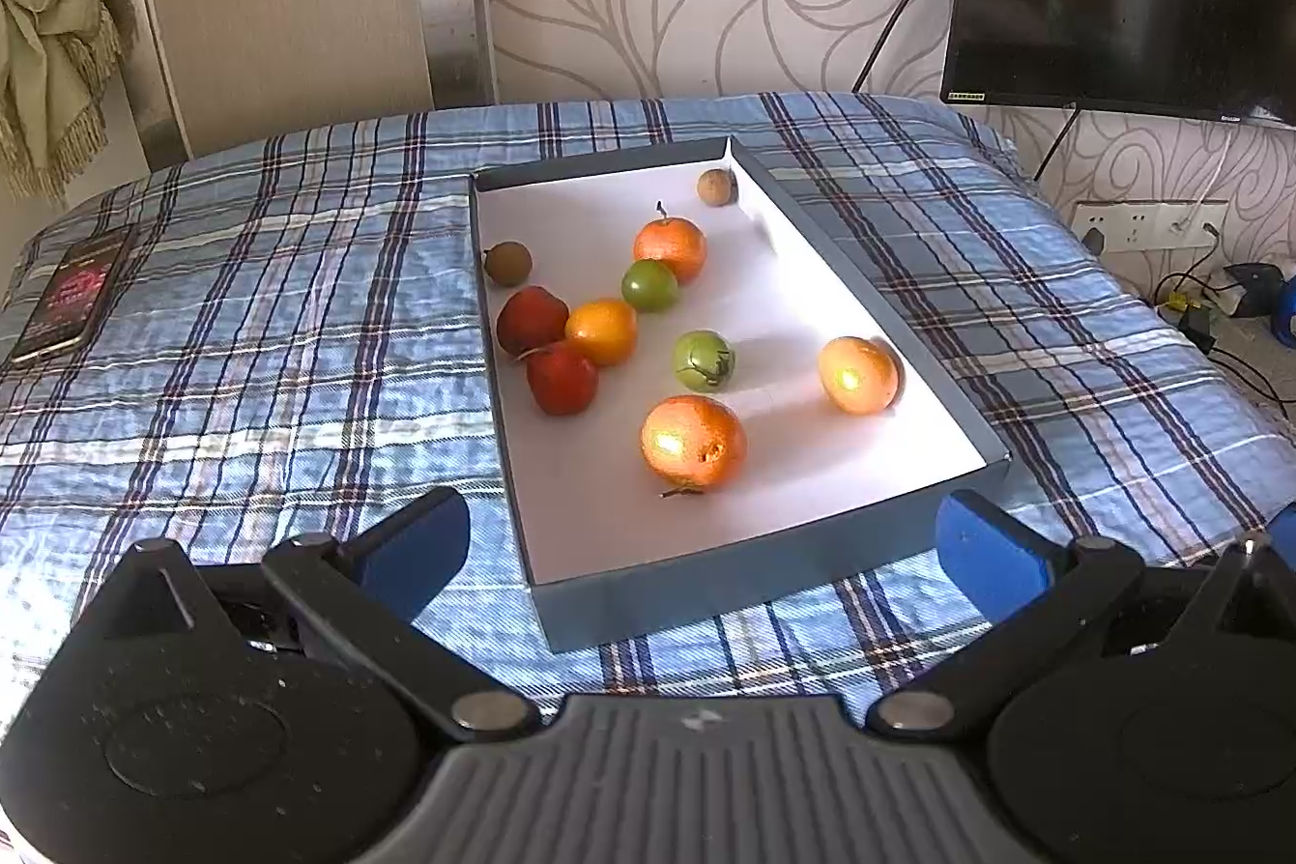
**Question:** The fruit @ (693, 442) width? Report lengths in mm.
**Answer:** 38 millimetres

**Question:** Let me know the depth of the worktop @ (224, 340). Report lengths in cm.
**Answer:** 35 centimetres

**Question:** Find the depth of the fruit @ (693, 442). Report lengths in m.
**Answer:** 0.26 metres

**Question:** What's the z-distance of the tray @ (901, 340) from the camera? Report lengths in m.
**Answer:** 0.30 metres

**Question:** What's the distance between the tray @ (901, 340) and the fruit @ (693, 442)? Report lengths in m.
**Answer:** 0.11 metres

